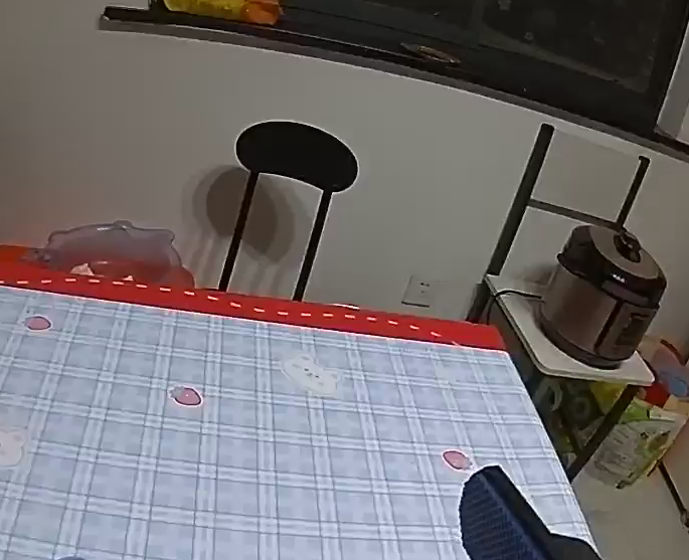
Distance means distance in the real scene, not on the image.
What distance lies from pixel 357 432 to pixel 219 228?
38.61 inches

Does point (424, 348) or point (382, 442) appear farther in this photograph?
point (424, 348)

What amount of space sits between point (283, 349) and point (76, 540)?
1.040 feet

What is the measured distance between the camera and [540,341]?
4.728ft

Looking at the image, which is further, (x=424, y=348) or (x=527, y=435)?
(x=424, y=348)

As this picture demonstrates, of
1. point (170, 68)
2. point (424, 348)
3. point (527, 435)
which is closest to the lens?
point (527, 435)

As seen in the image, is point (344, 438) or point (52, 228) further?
point (52, 228)

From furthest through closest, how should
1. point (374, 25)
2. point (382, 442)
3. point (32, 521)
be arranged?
1. point (374, 25)
2. point (382, 442)
3. point (32, 521)

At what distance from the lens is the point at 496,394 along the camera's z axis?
693 mm

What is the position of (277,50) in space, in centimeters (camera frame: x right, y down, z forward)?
(-13.0, -49.5, 127.1)

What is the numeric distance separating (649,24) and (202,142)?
1.286 m

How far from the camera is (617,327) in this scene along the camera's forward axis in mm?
1314

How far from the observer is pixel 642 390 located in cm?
165.0

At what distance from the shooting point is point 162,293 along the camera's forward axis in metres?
0.689

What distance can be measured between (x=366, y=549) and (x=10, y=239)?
1.273 meters

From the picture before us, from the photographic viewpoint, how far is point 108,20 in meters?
1.165

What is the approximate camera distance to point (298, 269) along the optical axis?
153.6cm

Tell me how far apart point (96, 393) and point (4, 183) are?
39.74 inches

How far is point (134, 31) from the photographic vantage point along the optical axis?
1.192 meters

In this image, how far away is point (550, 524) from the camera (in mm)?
543

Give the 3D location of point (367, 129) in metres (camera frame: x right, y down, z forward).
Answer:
(0.061, -0.346, 1.406)

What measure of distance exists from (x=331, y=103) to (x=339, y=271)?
45.0 cm

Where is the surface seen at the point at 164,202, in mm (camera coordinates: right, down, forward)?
(-420, -185, 1409)
